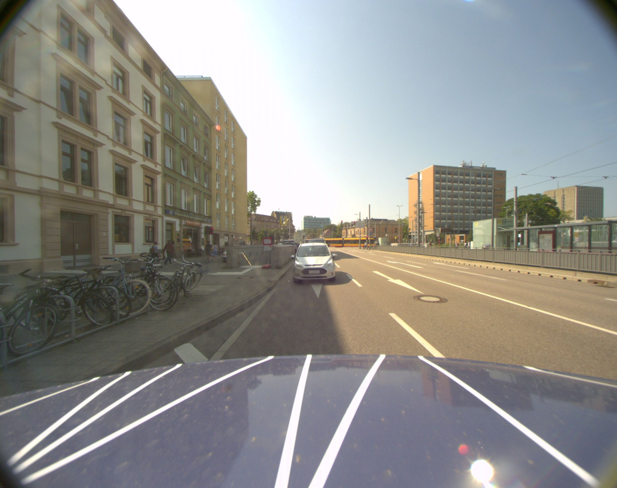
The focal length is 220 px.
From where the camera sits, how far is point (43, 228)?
414 inches

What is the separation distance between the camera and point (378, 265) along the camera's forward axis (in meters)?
14.3

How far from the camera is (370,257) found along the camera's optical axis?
72.2 feet

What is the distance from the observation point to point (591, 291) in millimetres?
7217

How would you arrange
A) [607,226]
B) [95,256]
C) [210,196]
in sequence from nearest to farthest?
[95,256] < [607,226] < [210,196]

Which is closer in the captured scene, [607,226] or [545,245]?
[607,226]

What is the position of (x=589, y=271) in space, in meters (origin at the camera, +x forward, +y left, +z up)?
(8.83, -11.39, -1.00)

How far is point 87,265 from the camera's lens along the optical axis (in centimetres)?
1291

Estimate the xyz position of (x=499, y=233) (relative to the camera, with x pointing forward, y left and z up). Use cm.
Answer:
(2664, -2331, 153)

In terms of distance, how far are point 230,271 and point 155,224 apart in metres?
10.9

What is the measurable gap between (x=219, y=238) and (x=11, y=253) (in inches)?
832

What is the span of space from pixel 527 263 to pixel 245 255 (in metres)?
16.1

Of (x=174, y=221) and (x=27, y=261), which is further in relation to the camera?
(x=174, y=221)

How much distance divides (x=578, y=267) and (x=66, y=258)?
24.7 metres

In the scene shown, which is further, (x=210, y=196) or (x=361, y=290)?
(x=210, y=196)

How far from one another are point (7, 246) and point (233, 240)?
26.4 metres

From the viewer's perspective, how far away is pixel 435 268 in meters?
13.0

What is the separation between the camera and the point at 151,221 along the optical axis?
17893mm

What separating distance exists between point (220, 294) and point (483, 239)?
3342 centimetres

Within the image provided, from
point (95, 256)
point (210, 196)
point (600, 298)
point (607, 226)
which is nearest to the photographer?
point (600, 298)

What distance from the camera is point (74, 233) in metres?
12.1

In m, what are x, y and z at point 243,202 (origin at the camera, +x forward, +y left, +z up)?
(40.53, 12.44, 8.24)

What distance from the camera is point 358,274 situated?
1082 cm
